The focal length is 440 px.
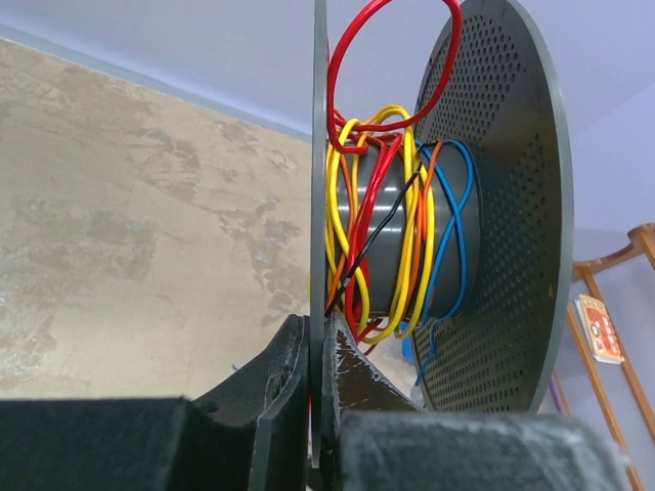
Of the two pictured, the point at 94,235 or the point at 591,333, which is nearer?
the point at 94,235

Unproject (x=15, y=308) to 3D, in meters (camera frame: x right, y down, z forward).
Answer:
(-0.295, 0.060, 0.422)

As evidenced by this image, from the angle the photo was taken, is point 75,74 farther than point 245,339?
Yes

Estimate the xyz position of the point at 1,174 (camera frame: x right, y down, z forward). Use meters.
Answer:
(-0.342, -0.075, 0.470)

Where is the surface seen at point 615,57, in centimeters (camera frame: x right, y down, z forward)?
(48.6, -31.7, 72.0)

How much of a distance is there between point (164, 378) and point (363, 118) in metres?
0.544

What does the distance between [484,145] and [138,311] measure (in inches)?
16.87

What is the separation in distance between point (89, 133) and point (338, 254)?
0.501 metres

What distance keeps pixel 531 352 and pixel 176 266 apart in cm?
46.8

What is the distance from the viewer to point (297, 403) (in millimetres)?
81

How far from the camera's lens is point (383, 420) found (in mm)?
34

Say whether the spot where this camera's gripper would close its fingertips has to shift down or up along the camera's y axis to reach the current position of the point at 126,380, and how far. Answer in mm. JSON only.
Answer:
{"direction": "down", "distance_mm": 109}

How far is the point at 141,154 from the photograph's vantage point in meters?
0.574

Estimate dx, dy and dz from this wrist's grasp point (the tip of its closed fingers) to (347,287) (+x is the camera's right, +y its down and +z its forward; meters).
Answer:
(0.010, -0.010, 0.019)

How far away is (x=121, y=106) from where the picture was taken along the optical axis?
1.938 feet

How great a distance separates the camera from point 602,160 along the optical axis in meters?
0.834

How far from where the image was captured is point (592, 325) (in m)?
0.695

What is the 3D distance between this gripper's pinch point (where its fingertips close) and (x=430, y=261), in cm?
5.2

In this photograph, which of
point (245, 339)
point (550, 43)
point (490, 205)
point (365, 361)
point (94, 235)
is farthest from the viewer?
point (550, 43)

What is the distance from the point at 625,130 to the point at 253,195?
2.314 feet

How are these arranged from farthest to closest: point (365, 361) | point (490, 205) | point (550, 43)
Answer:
point (550, 43) → point (490, 205) → point (365, 361)

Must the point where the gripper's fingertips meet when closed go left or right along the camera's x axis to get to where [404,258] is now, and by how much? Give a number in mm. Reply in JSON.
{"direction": "right", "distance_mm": 33}

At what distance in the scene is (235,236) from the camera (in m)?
0.597

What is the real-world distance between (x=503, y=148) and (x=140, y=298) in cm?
44.2

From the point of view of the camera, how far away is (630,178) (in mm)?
785

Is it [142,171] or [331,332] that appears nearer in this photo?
[331,332]

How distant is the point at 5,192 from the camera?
0.465 m
